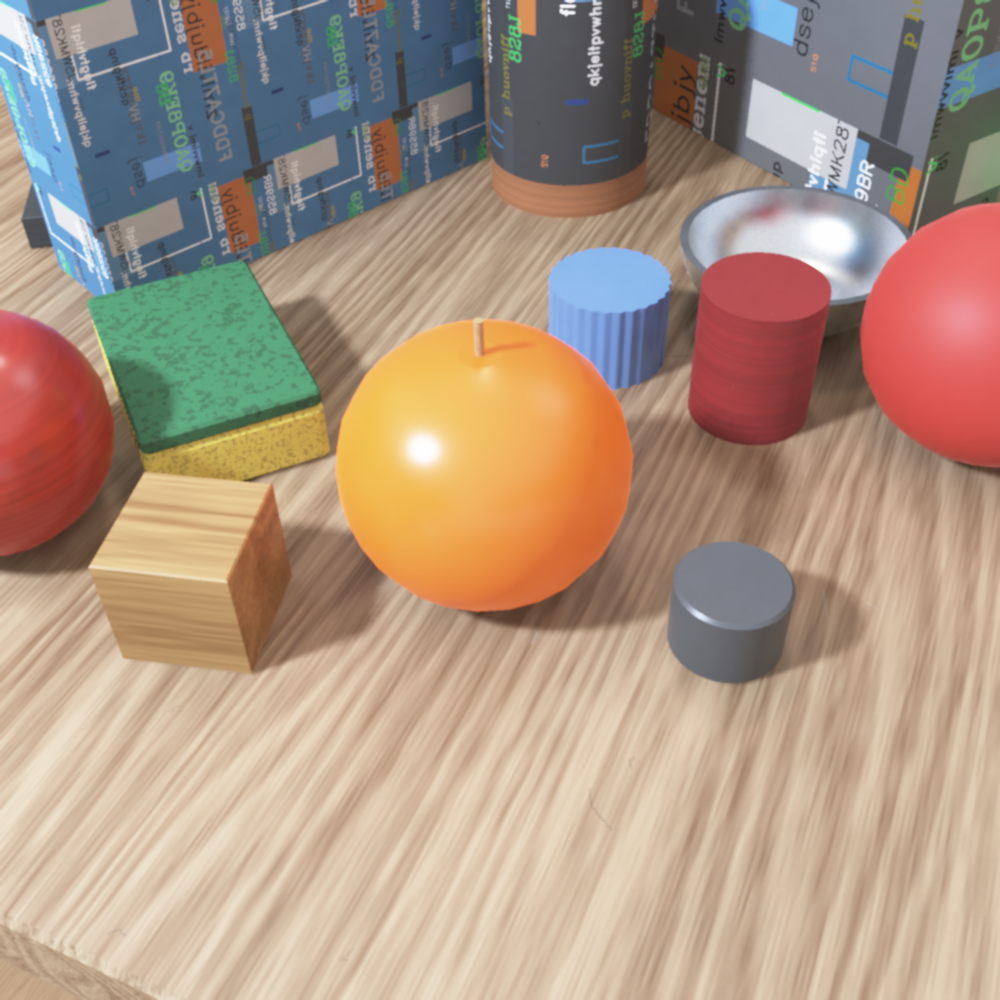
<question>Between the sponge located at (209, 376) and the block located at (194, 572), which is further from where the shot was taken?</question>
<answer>the sponge</answer>
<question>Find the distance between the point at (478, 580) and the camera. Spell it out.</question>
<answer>eleven inches</answer>
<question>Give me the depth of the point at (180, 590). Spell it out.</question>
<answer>twelve inches</answer>
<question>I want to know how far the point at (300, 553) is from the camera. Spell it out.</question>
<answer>fourteen inches</answer>
